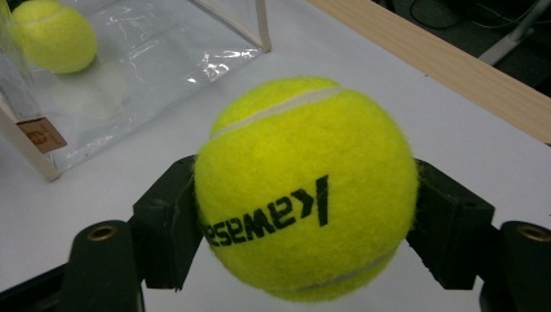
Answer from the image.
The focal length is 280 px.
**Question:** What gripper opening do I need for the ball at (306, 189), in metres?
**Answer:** about 0.056 metres

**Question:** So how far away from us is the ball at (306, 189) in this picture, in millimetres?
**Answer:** about 63 millimetres

